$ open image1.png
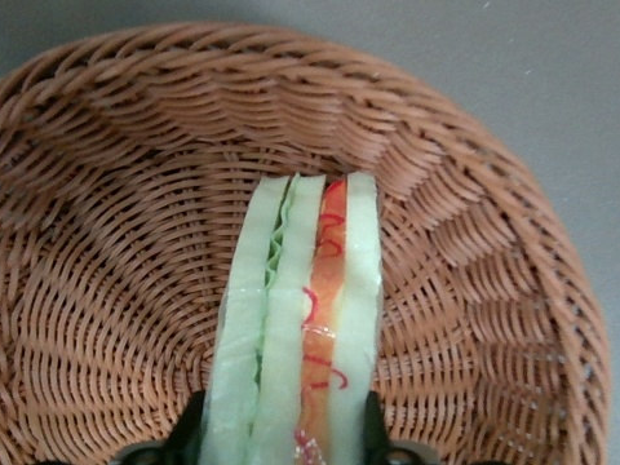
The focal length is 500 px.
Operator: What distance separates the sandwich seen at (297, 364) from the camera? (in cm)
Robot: It's about 14.6cm away.
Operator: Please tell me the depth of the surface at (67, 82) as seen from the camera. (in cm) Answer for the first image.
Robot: I'd estimate 17.6cm.
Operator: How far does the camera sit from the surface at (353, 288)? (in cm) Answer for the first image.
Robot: Close to 16.1cm.
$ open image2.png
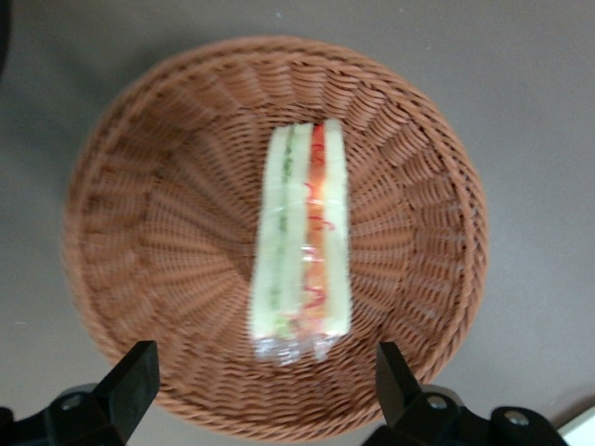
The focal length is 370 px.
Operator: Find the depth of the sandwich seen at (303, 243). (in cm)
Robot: That's 20.0cm.
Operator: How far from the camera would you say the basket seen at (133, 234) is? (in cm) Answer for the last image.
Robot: 29.0cm, roughly.
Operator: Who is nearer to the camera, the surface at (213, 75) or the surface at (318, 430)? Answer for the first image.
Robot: That would be the surface at (318, 430).
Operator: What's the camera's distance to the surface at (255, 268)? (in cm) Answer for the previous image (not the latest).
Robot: Roughly 16.6cm from the viewpoint.
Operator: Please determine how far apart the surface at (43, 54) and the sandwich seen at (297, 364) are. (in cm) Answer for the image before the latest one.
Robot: I'd say 13.6cm.
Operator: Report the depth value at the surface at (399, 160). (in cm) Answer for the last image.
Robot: The depth is 27.2cm.
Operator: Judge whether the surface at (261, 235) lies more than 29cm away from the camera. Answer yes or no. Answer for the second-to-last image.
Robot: no
